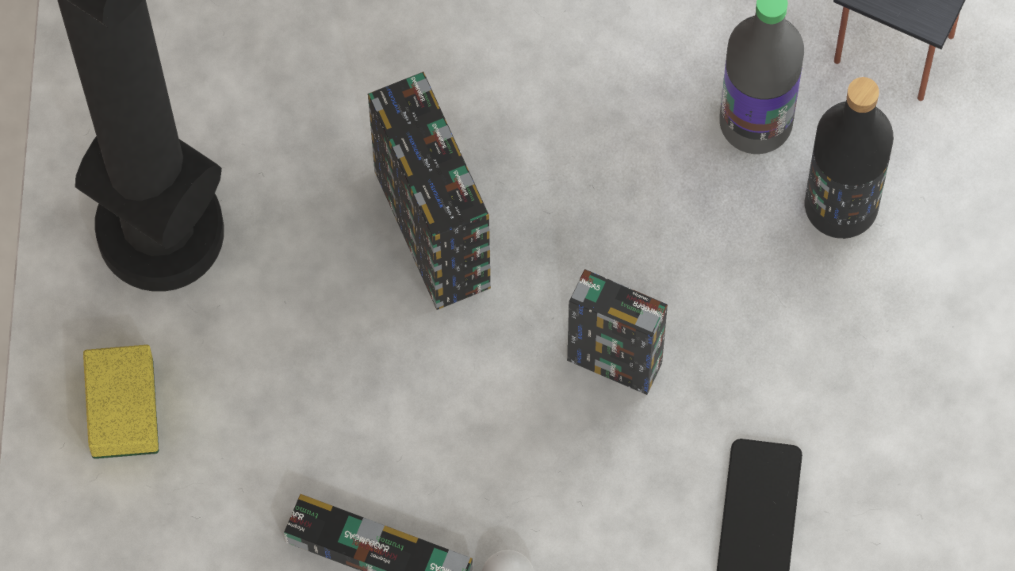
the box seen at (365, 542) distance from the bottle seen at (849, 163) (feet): 2.0
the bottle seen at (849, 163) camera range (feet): 13.9
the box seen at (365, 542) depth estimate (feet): 14.0
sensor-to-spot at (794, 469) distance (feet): 14.2
